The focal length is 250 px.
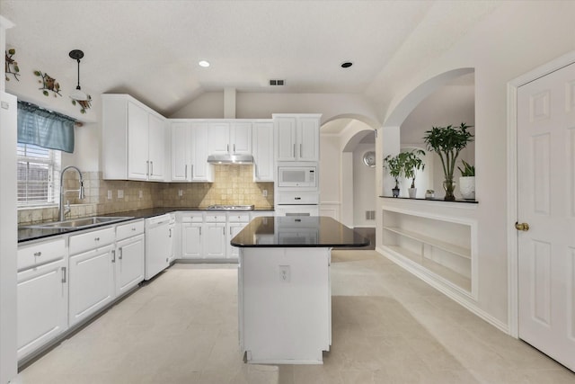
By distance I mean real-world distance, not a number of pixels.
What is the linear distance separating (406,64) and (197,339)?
402 cm

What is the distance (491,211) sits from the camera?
7.42 ft

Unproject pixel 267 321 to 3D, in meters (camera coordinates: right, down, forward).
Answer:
(-0.14, 0.89, 1.70)

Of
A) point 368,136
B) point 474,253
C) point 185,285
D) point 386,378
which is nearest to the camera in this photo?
point 386,378

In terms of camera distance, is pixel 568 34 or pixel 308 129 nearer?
pixel 568 34

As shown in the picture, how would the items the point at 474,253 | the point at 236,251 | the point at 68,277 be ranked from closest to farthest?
the point at 68,277
the point at 474,253
the point at 236,251

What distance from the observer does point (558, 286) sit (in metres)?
1.72

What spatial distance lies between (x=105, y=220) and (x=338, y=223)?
256 centimetres

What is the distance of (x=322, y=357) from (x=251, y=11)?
3.18m

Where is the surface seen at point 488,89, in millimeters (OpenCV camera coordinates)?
(1863, -950, 2297)

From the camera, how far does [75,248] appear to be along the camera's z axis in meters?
2.13

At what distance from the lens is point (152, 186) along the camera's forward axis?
15.0 ft

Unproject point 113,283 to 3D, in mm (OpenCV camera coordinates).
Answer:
(-1830, 965, 2605)

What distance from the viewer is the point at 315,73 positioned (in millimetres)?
3848

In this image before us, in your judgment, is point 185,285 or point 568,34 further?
point 185,285

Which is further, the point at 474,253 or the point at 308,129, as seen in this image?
the point at 308,129

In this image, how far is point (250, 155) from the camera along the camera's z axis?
4293mm

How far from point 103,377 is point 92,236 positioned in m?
1.23

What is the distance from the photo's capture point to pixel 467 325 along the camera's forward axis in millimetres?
2225

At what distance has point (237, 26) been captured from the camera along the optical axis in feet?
9.08

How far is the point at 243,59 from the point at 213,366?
139 inches

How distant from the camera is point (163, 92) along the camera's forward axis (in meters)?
3.97

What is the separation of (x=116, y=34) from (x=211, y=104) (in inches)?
80.9
